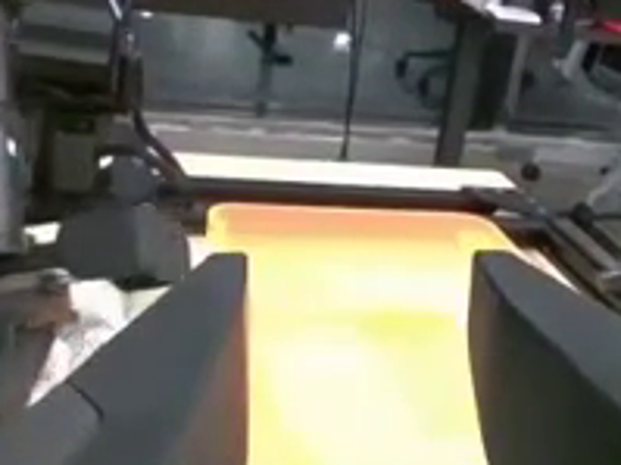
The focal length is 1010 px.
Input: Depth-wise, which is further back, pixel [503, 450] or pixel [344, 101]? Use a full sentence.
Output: Between pixel [503, 450] and pixel [344, 101], the one lying at greater depth is pixel [344, 101].
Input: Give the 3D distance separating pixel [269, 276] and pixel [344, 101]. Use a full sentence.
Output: The actual distance between pixel [269, 276] and pixel [344, 101] is close to 123.5 inches.
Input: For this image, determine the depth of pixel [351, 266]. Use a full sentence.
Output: The range from the camera to pixel [351, 266] is 27.4 inches.
